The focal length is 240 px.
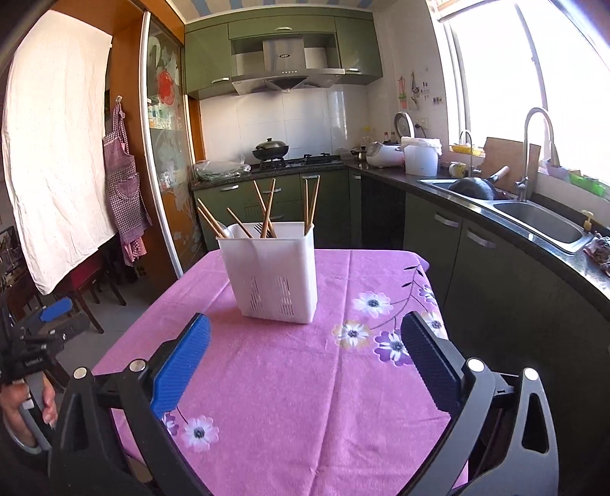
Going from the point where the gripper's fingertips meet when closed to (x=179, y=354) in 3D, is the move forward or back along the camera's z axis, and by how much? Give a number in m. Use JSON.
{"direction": "back", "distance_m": 0.051}

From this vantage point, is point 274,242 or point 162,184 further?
point 162,184

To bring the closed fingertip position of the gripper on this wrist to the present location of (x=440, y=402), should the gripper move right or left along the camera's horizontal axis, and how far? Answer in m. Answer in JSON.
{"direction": "right", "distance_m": 0.050}

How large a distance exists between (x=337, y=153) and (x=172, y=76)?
1766 millimetres

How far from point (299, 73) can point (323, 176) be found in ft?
3.040

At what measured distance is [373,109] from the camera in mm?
2005

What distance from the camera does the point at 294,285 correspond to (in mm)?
344

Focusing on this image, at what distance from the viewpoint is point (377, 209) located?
141.3 centimetres

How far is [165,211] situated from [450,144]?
6.294ft

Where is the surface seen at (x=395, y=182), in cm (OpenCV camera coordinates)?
(46.6, -34.7, 108.8)

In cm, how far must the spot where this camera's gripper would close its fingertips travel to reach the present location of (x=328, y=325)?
26.3

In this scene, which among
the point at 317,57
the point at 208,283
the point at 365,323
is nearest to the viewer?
the point at 365,323

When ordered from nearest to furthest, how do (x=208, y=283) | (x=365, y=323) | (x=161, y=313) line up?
(x=365, y=323) < (x=161, y=313) < (x=208, y=283)

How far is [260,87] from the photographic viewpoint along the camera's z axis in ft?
5.857

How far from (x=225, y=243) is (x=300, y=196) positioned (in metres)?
1.609

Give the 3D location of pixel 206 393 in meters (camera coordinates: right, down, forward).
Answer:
(-0.133, 0.197, 0.264)

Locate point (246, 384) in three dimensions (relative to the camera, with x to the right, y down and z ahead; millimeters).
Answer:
(-77, 182, 281)

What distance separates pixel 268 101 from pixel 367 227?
62.04 inches

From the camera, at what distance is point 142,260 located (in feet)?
4.532

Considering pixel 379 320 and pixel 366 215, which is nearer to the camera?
pixel 379 320

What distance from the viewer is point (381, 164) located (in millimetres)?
1454

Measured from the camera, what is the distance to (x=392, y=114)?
5.685 feet

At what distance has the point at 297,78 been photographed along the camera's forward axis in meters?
1.626

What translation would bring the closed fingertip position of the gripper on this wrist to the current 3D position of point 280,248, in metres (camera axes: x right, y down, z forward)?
(-0.031, -0.041, 0.189)

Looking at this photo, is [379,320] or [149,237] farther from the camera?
[149,237]

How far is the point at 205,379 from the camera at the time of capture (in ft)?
0.938

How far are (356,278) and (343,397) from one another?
10.90 inches
